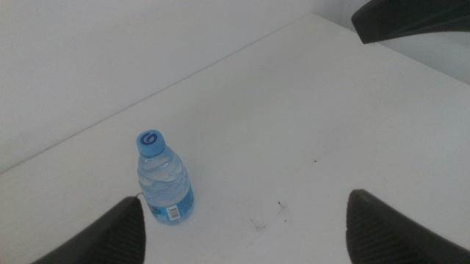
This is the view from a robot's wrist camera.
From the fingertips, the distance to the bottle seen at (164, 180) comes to thirty-one centimetres.
